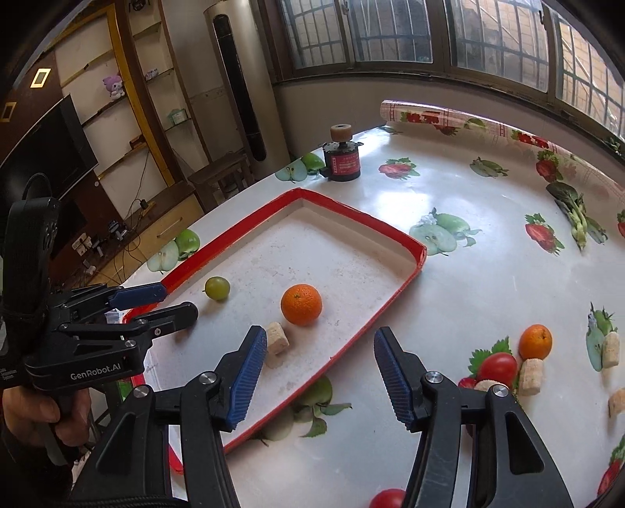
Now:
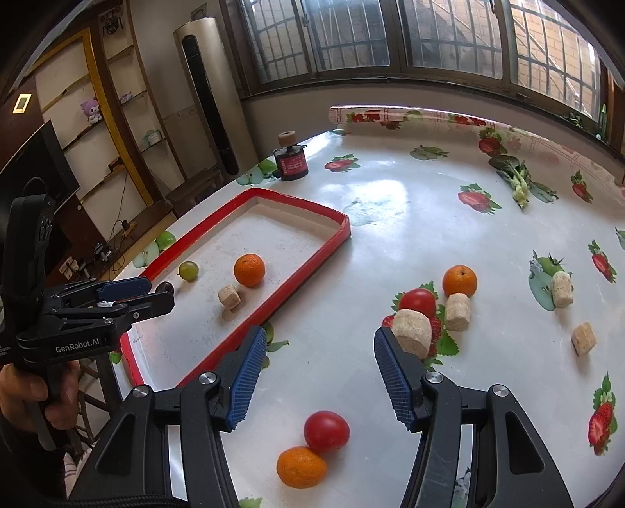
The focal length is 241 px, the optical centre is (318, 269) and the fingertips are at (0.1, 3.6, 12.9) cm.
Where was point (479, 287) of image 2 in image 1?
[551, 349]
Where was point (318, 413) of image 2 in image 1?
[385, 491]
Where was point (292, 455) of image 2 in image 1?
out of view
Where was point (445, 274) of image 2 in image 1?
[524, 334]
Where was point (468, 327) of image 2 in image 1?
[537, 393]
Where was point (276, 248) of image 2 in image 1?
[332, 274]
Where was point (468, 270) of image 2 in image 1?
[547, 332]
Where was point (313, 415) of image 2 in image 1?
[379, 494]
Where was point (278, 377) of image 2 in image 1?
[337, 445]
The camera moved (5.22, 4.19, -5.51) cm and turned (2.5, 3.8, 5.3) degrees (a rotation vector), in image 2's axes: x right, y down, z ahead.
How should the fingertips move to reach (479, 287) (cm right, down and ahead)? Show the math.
Same point in image 1: (551, 349)
Lens distortion: too large to triangulate
Estimated depth: about 21.3 cm
Right of the camera: about 16.9 cm
Down from the camera: about 1.9 cm
From the fingertips = (right, down, depth) - fingertips = (16.9, 1.9, 21.3) - (0.1, 3.6, 12.9) = (16.8, -1.7, 8.4) cm
If I closed now, would that point be between the fingertips? no
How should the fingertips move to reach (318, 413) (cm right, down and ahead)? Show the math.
Same point in image 1: (385, 491)
Lens distortion: too large to triangulate
Estimated depth: about 14.7 cm
Right of the camera: about -0.1 cm
Down from the camera: about 10.1 cm
From the fingertips = (right, down, depth) - fingertips = (-0.1, 10.1, 14.7) - (0.1, 3.6, 12.9) = (-0.2, 6.5, 1.8) cm
If I closed now, would that point be between the fingertips? no
